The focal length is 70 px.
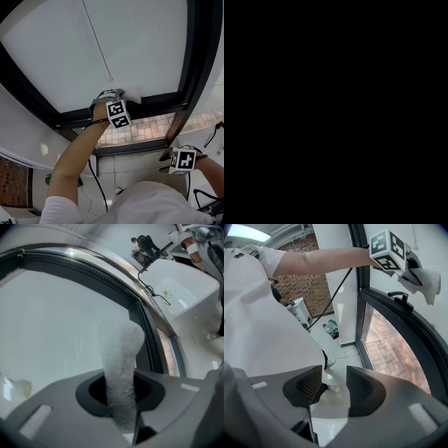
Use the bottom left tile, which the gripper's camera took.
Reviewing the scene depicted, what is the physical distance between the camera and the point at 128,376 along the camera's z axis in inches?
2.95

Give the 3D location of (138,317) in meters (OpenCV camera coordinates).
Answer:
(0.117, -0.083, 0.274)

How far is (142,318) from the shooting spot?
25.8 cm

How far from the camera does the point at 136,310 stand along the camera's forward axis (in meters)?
0.291

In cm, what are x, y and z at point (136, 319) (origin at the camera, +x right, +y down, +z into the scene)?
(11.0, -7.4, 27.9)

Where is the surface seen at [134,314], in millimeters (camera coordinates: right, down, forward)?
(109, -101, 294)

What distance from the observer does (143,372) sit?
73 mm

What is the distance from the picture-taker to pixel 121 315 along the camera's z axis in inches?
11.08

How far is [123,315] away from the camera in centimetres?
29.4

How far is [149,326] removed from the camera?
0.746 ft

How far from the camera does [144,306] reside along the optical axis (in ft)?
0.962

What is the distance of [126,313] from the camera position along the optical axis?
0.316m
